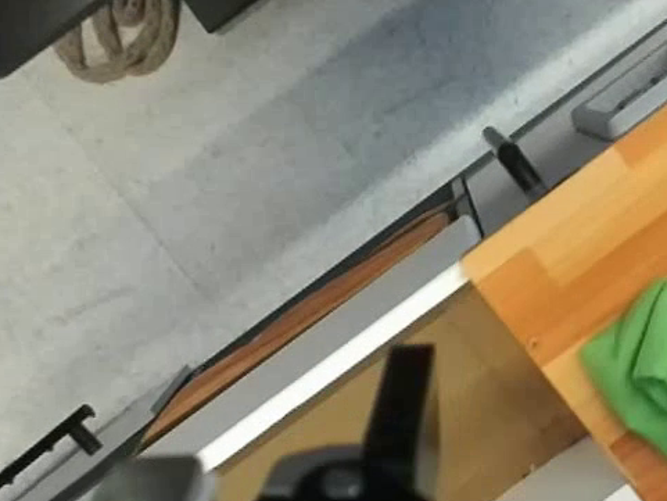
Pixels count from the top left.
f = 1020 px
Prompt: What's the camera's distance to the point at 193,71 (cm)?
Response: 113.2

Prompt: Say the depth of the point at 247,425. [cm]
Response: 59.6

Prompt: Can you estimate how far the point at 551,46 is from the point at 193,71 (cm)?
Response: 37.9

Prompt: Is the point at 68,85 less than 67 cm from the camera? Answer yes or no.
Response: No.

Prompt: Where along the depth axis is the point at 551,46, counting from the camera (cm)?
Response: 106.9

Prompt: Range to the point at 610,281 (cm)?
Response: 53.8

